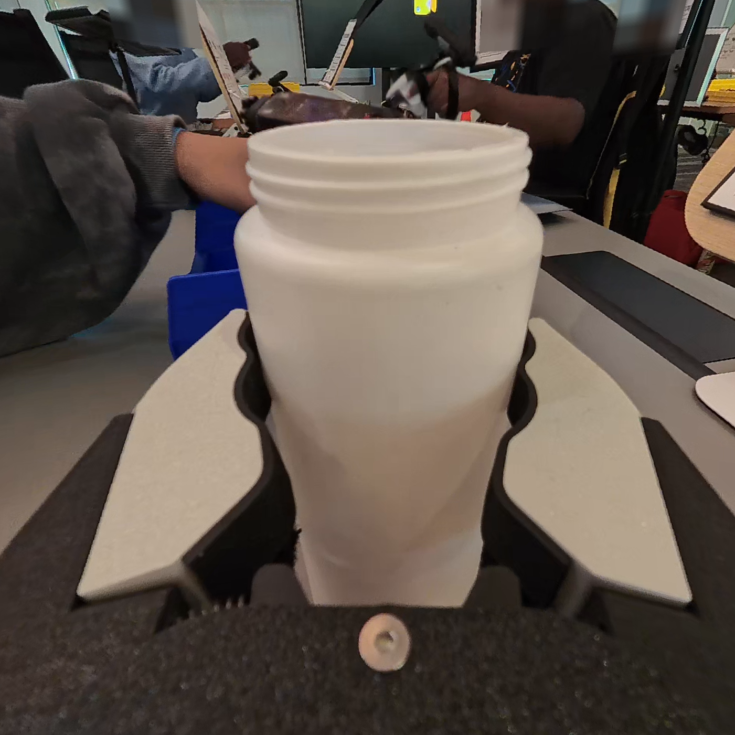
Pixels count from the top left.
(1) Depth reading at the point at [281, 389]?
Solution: 4.0 inches
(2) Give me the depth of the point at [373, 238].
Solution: 2.9 inches
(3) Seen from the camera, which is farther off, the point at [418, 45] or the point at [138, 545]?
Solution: the point at [418, 45]
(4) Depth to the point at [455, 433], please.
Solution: 3.9 inches
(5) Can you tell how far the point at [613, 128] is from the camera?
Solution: 43.9 inches
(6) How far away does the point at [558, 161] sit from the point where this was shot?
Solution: 44.1 inches
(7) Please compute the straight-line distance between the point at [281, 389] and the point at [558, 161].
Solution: 51.1 inches
